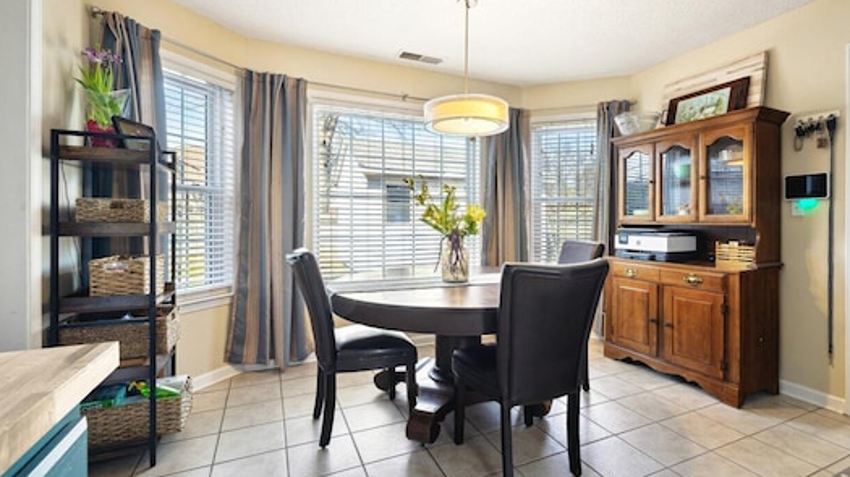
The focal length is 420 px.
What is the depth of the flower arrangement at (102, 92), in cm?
201.6
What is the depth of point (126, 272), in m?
1.972
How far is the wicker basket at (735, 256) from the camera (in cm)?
284.8
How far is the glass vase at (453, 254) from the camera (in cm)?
266.2
